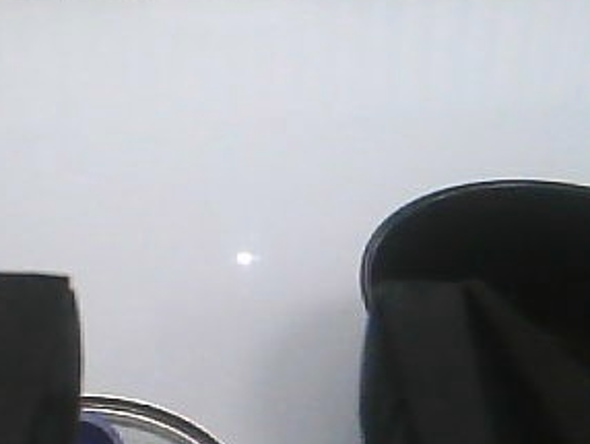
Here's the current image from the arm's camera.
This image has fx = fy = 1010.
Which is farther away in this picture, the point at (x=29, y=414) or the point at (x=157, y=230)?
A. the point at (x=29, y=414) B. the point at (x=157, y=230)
B. the point at (x=157, y=230)
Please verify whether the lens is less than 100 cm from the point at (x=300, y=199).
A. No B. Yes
B. Yes
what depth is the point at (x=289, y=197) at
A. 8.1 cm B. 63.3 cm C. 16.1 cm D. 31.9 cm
B. 63.3 cm
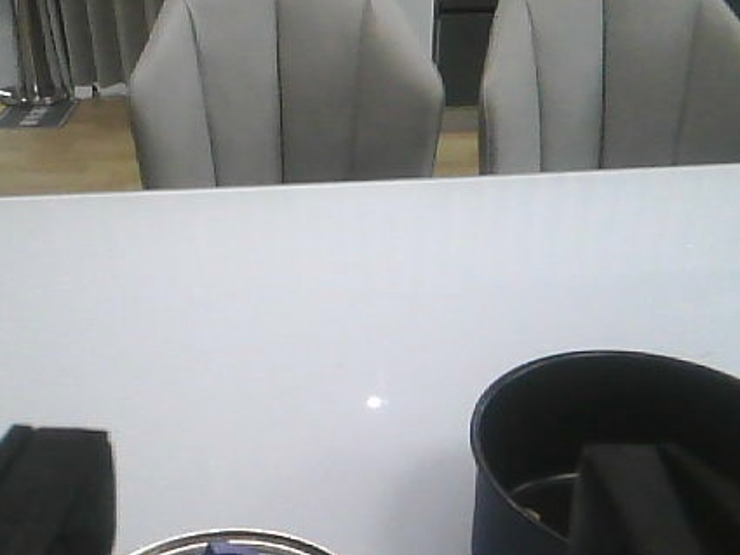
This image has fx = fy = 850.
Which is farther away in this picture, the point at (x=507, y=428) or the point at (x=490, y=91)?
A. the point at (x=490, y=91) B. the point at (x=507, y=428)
A. the point at (x=490, y=91)
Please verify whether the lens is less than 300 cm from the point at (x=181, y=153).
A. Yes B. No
A. Yes
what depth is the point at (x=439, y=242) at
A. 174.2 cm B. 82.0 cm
B. 82.0 cm
